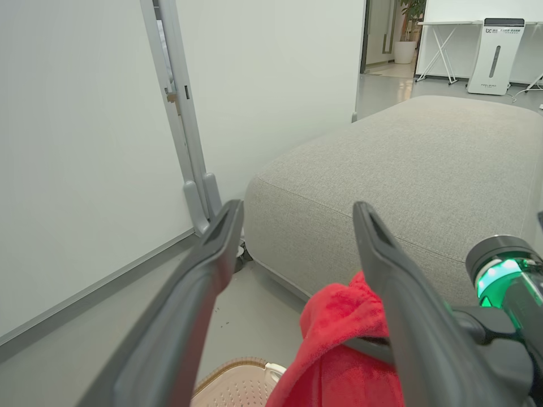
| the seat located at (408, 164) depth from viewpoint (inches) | 21.5 |
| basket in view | Yes |
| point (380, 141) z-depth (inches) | 26.1 |
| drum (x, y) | No drum in view |
